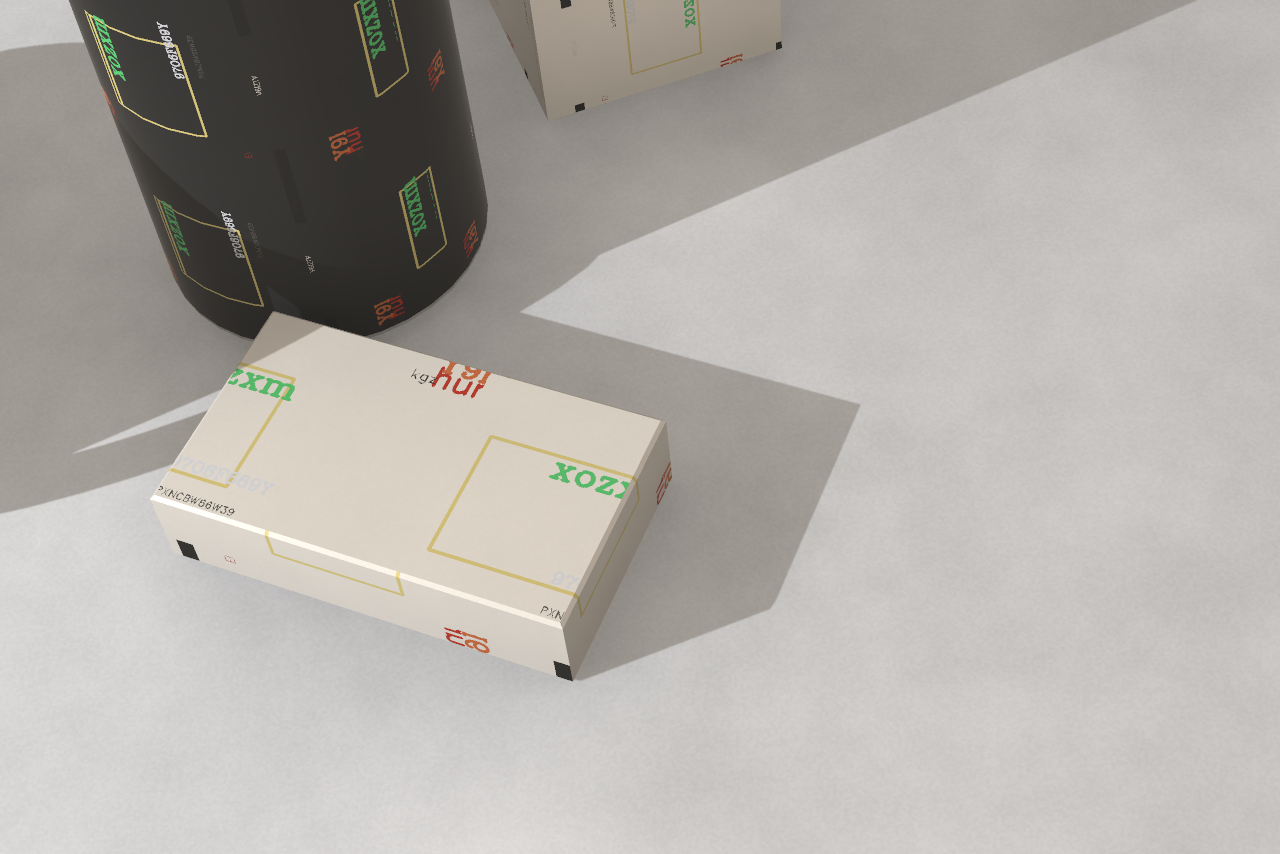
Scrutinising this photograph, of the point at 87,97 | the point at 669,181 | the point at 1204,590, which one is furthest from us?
the point at 87,97

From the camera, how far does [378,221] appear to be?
0.441m

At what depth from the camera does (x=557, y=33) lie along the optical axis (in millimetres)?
488

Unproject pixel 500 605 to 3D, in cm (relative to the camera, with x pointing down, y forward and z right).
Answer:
(3.4, 40.1, -2.6)

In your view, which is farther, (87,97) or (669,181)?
(87,97)

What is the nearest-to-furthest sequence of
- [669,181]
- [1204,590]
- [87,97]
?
[1204,590], [669,181], [87,97]

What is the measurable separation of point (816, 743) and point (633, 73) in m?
0.181

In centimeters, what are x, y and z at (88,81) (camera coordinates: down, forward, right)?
(-8.6, 52.9, -13.8)

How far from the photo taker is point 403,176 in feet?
1.435

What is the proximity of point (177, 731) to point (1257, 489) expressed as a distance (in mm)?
221

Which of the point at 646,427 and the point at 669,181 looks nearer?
the point at 646,427

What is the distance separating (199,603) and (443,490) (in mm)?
58

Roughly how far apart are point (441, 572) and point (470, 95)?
0.506ft

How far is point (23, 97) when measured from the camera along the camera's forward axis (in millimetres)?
528

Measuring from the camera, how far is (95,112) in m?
0.522

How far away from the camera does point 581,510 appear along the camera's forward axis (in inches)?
16.25

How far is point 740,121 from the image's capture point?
50.3 centimetres

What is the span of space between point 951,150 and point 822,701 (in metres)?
0.150

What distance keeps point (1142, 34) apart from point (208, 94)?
0.232 metres

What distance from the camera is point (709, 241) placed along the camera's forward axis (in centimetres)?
48.1

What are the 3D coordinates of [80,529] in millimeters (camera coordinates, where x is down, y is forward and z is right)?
(22, 445, -118)

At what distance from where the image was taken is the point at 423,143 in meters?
0.437
